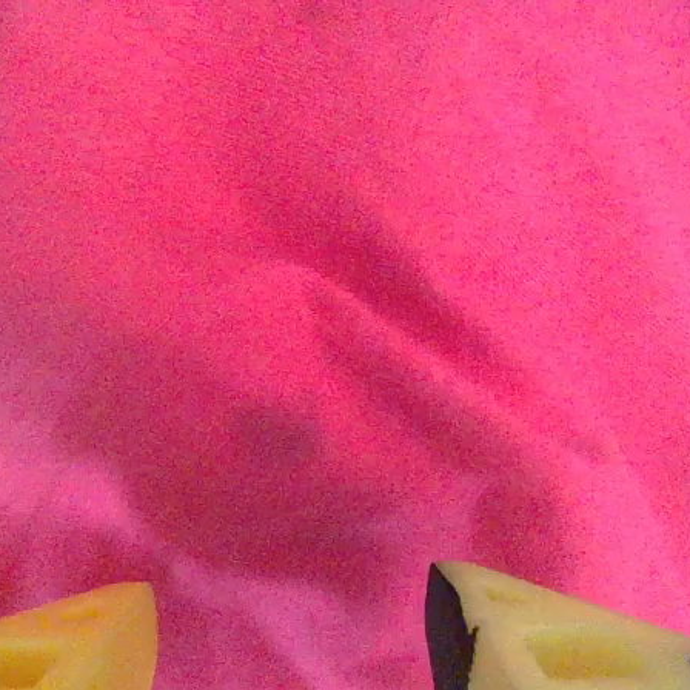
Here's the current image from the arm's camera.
up-down alignment to the red cloth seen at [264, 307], tool frame (centimeters; count up as positive)	3.7
fingertips to the red cloth along approach axis (centimeters)	2.9
